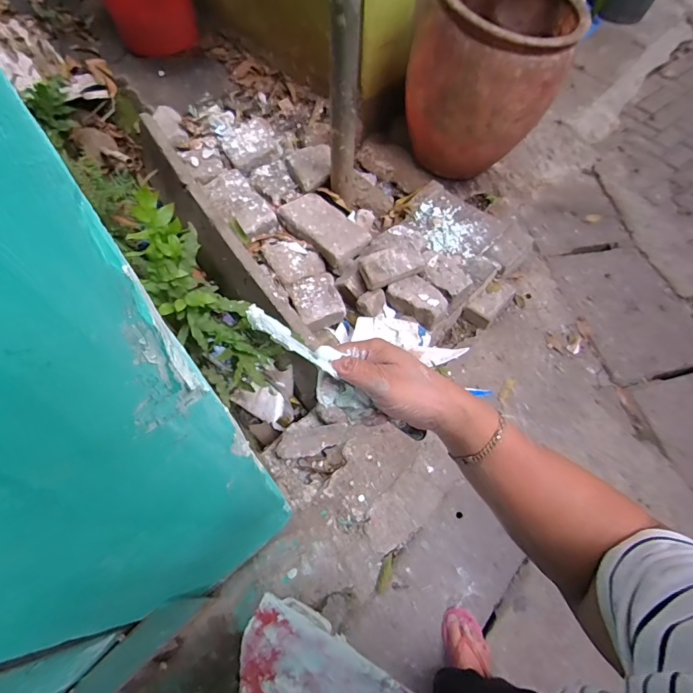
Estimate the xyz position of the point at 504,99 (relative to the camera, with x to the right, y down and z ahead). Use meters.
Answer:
(0.575, -0.899, 1.484)

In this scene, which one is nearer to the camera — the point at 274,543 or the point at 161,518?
the point at 161,518

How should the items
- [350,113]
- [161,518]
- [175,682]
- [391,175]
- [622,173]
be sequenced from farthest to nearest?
[622,173] → [391,175] → [350,113] → [175,682] → [161,518]

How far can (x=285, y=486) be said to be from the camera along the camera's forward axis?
4.071 ft

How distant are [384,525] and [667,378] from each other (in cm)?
131.3

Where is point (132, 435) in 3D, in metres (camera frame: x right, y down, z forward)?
(-0.158, 0.066, 0.301)

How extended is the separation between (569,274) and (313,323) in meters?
1.220

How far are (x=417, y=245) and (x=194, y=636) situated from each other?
1.406 m

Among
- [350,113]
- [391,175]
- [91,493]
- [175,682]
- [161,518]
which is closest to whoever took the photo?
[91,493]

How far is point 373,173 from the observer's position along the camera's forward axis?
6.501 feet

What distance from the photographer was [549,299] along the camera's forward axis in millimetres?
1740

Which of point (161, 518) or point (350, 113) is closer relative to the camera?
point (161, 518)

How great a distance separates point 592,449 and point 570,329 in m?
0.517

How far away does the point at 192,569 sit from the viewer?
817 mm

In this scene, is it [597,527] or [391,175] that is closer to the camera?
[597,527]

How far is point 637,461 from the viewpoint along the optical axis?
136.7cm

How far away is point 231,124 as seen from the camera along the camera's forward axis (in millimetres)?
1968

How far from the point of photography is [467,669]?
100.7 cm

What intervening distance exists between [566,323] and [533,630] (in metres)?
1.105

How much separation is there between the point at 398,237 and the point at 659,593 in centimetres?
145.2

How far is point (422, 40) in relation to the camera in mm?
1540

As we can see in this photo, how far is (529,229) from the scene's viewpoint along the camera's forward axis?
2.004 meters

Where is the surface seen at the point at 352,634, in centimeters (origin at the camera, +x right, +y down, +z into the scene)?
(1.6, 73.9, 104.5)
